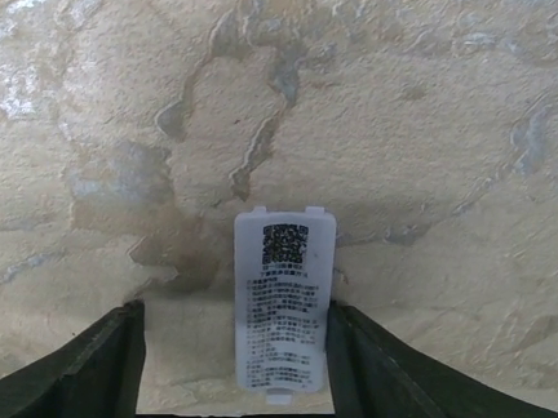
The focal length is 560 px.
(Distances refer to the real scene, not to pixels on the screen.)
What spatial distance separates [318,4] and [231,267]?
67mm

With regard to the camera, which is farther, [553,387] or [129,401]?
[553,387]

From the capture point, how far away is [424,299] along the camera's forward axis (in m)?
0.15

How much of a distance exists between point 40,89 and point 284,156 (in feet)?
0.17

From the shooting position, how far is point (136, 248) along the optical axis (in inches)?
5.39

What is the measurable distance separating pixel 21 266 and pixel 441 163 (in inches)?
4.14

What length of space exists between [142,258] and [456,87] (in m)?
0.08

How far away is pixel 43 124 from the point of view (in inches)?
4.61

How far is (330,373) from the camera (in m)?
0.14

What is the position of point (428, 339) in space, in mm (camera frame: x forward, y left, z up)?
(160, -41, -37)

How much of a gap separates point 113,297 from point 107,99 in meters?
0.06

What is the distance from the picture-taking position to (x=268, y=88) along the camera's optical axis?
0.12 metres

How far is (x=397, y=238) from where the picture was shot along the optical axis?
13.9cm

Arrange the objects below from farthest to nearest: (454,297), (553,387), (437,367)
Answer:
(553,387) > (454,297) > (437,367)

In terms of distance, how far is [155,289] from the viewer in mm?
145

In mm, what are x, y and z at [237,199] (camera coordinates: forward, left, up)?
(130, 10, 2)

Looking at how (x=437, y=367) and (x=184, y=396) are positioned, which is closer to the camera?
(x=437, y=367)

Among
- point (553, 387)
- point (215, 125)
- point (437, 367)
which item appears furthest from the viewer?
point (553, 387)

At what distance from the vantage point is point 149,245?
0.14m

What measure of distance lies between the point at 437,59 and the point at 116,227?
0.08m

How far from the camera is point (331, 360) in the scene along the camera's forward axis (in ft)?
0.46

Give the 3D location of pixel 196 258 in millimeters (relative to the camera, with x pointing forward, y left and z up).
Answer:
(140, 21, -12)

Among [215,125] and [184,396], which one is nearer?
[215,125]
